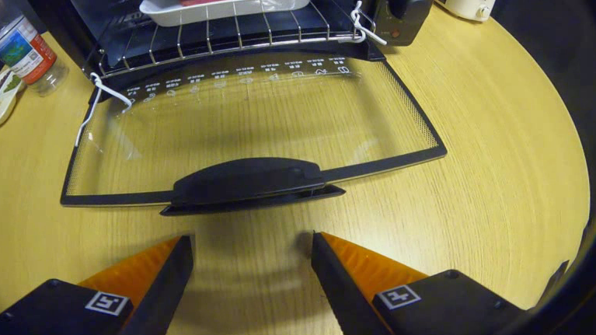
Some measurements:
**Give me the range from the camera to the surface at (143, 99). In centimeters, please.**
19.8

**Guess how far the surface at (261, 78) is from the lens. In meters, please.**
0.217

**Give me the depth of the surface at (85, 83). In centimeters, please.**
19.9

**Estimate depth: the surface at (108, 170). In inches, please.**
6.7

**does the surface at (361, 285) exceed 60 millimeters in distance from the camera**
yep

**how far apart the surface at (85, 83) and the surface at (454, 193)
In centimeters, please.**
40.4

